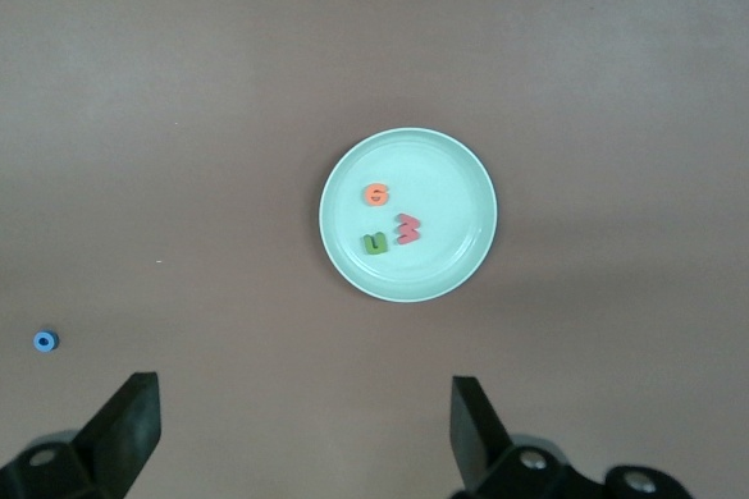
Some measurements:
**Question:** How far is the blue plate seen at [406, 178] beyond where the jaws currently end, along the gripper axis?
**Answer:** About 40.9 cm

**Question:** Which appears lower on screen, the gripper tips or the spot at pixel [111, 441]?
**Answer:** The spot at pixel [111, 441]

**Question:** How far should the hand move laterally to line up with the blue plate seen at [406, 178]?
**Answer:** 8.8 cm right

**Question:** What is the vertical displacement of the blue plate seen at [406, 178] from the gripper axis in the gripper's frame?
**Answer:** 4.5 cm up

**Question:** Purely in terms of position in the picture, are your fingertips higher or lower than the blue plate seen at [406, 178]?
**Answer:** Lower

